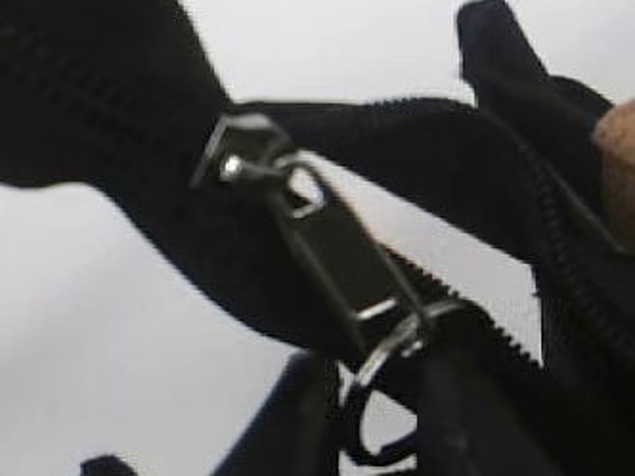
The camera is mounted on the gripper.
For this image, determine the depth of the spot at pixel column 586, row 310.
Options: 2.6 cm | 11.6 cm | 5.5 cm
11.6 cm
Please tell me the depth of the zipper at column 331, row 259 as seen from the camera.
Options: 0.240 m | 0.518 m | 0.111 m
0.111 m
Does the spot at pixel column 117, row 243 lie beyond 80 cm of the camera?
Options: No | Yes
No
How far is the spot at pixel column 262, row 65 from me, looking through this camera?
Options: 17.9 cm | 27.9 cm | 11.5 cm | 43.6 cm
43.6 cm
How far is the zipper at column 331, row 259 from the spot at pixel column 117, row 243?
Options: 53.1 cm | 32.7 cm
32.7 cm
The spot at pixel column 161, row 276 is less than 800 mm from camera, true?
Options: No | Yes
Yes
